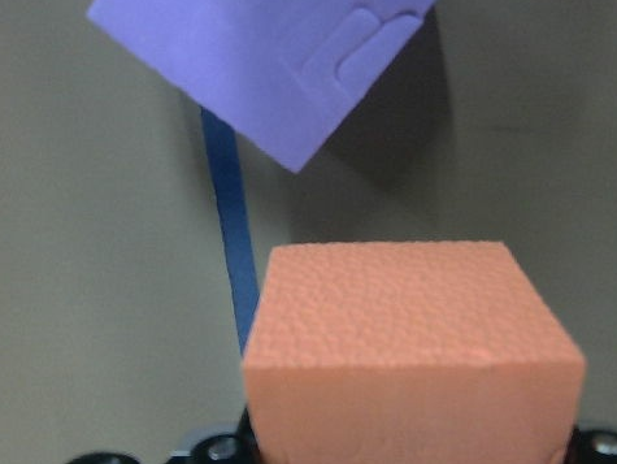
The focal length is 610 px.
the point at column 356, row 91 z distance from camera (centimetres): 14.0
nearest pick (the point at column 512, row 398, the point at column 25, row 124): point at column 512, row 398
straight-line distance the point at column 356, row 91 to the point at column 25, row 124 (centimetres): 12.4
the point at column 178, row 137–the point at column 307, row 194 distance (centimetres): 4.6
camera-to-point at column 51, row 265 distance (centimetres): 22.1
